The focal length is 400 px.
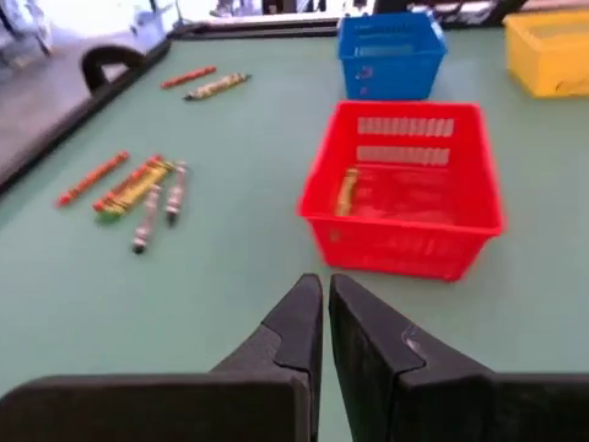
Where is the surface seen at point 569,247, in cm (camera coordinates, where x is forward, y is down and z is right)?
(27.3, 1.8, 18.9)

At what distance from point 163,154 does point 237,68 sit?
0.786 feet

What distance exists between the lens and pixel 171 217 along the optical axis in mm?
334

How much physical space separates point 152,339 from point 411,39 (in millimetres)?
489

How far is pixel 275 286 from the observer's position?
27.2 cm

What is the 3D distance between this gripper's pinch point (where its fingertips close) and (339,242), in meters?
0.145

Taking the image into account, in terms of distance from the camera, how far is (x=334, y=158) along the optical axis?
311mm

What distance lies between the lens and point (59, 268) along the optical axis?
1.009 feet

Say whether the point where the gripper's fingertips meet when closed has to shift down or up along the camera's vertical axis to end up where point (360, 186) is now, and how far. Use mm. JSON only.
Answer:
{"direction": "up", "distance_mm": 50}

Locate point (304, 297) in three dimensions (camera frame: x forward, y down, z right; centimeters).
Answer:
(8.9, 1.7, 0.2)

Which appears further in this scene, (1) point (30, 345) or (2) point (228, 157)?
(2) point (228, 157)

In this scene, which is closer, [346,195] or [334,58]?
[346,195]

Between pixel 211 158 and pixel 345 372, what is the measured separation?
35.2cm

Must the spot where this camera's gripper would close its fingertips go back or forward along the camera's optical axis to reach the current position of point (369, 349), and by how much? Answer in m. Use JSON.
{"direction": "back", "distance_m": 0.041}

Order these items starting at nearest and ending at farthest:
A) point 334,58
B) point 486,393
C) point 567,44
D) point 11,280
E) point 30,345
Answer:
point 486,393
point 30,345
point 11,280
point 567,44
point 334,58

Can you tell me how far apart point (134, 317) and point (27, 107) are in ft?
10.892

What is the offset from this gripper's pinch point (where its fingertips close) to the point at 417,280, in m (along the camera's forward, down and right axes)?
(0.155, 0.019, 0.074)

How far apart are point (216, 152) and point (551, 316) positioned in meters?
0.326

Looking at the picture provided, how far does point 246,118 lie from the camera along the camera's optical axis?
47.4 cm

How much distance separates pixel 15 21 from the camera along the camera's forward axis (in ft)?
12.741

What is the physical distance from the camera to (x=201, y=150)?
42.8 centimetres

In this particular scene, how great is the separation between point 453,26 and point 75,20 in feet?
15.145

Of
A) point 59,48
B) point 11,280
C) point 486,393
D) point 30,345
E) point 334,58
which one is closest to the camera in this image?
point 486,393

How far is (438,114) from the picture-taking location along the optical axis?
328mm

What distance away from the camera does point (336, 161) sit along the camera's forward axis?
0.319 m

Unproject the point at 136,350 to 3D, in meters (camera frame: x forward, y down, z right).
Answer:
(0.243, 0.080, -0.098)

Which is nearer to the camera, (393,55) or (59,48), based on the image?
(393,55)
